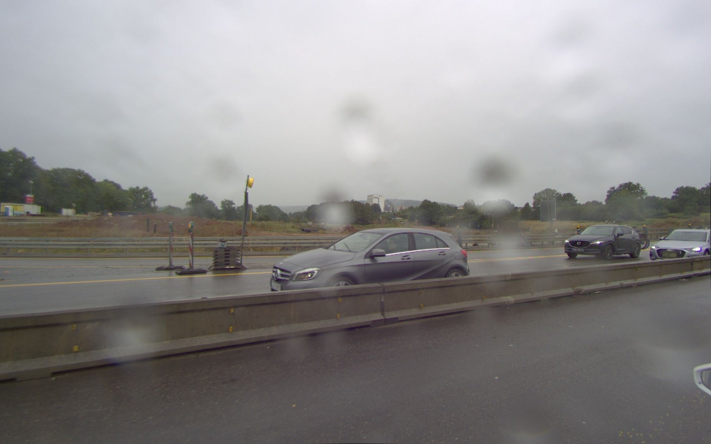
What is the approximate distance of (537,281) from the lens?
7.67 m

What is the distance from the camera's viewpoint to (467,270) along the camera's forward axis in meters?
7.87

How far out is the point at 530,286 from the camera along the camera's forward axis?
289 inches

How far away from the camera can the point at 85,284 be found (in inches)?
326

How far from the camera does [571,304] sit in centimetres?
801

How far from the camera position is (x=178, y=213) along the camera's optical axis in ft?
249

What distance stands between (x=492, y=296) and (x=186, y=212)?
7959 cm

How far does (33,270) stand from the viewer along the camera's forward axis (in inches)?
413

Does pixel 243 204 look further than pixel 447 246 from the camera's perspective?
Yes

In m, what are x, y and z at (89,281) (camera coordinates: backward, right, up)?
(-8.58, -6.33, -1.29)

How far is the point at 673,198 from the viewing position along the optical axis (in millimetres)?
15327

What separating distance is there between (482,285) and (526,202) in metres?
21.1

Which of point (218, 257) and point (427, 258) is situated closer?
point (427, 258)

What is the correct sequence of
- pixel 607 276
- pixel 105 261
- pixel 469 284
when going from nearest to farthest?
1. pixel 469 284
2. pixel 607 276
3. pixel 105 261

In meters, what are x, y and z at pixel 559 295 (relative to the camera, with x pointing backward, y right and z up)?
(-7.88, 4.35, -1.48)

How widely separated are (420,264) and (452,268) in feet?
2.72

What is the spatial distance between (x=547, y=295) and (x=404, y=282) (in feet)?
12.8

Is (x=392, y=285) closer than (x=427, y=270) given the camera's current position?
Yes

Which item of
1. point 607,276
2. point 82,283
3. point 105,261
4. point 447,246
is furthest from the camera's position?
point 105,261

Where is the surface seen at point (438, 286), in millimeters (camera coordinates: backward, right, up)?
(-6240, 1377, -1014)

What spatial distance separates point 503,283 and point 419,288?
6.85 feet

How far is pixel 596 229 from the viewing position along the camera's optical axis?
684 inches

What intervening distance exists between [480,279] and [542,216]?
25.3 metres
